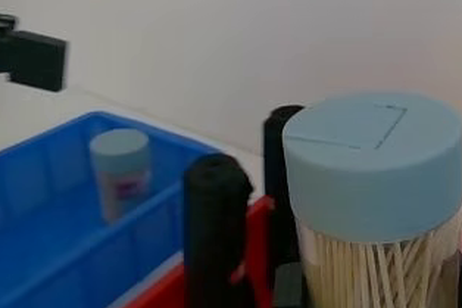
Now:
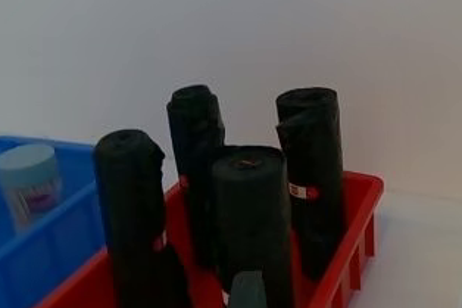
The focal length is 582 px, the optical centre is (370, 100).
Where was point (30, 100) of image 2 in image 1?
[133, 74]
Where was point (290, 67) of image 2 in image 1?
[393, 88]
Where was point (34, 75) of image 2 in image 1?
[140, 51]
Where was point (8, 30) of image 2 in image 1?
[122, 4]
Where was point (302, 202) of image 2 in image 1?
hidden
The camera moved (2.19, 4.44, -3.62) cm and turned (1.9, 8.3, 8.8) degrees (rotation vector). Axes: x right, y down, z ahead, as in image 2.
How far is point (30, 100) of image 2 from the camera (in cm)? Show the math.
Same point in image 1: (133, 74)
Lens distortion: small
Corrected for the turn = (133, 74) rotated by (-1.9, -8.3, -8.8) degrees = (28, 138)
Disparity in y = 138 - 100 = 38 px
Pixels from centre = 138 - 100 = 38 px
Depth = (focal length × move down - pixels from centre × move ahead) / disparity = (582 × 4.44 - 38 × (-3.62)) / 38 = (2584.08 - (-137.56)) / 38 = 2721.64 / 38 = 71.6 cm
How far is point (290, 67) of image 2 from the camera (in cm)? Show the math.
Same point in image 1: (393, 88)
Lens distortion: small
Corrected for the turn = (393, 88) rotated by (-1.9, -8.3, -8.8) degrees = (308, 110)
Disparity in y = 110 - 67 = 43 px
Pixels from centre = 110 - 100 = 10 px
Depth = (focal length × move down - pixels from centre × move ahead) / disparity = (582 × 4.44 - 10 × (-3.62)) / 43 = (2584.08 - (-36.2)) / 43 = 2620.28 / 43 = 60.9 cm
